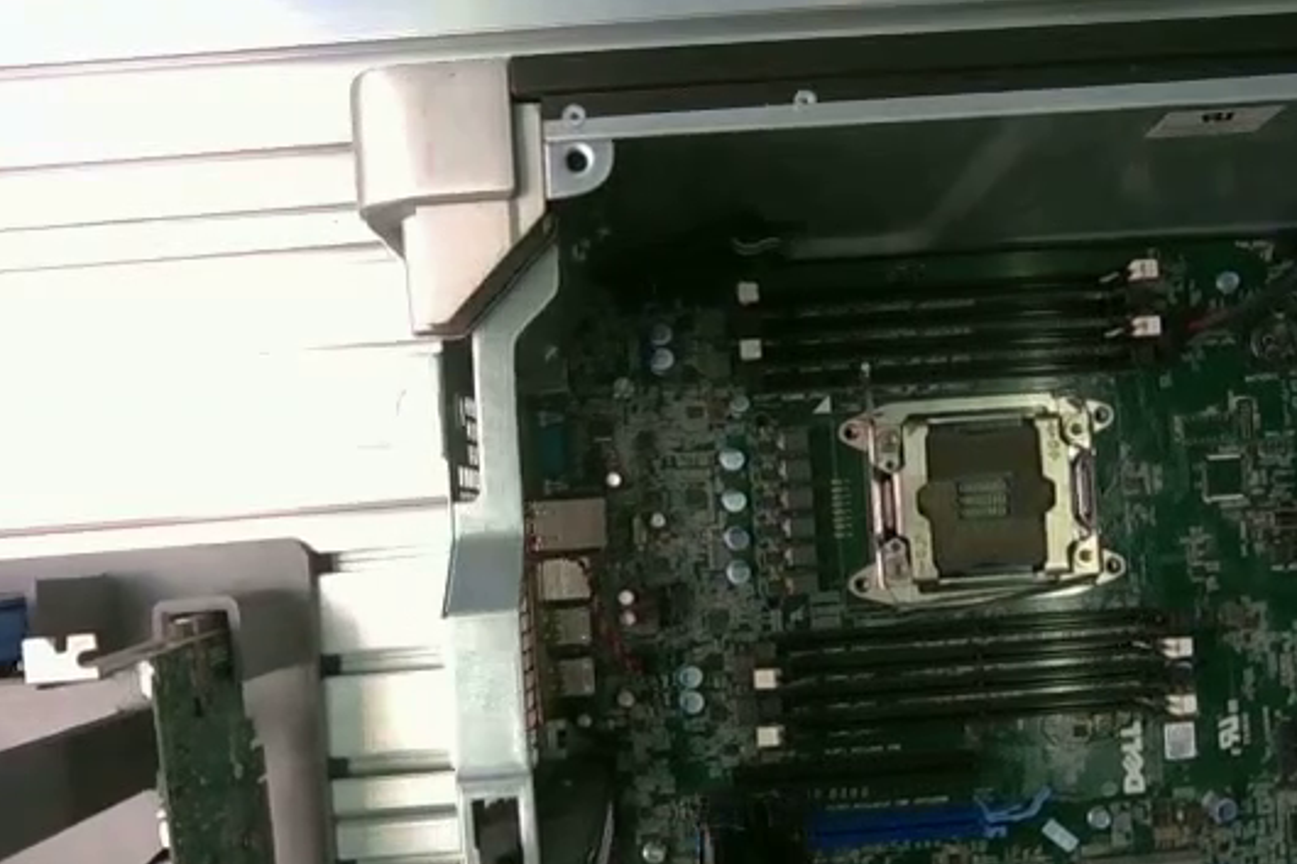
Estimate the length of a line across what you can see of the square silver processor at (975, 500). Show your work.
Actual size ≈ 8.3 cm
Edges: (871, 508), (1095, 491)
Size in the image = √((1095 − 871)² + (508 − 491)²) = 225 px
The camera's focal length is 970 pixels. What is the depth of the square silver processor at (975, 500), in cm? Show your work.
Distance from the camera = focal length × actual size ÷ size in the image = 970 × 8.3 ÷ 225 = 35.8 cm
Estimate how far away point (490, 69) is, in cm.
20.5
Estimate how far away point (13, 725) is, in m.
0.36
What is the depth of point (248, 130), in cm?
37.3
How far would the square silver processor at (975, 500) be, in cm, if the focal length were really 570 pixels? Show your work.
Distance from the camera = focal length × actual size ÷ size in the image = 570 × 8.3 ÷ 225 = 21.0 cm
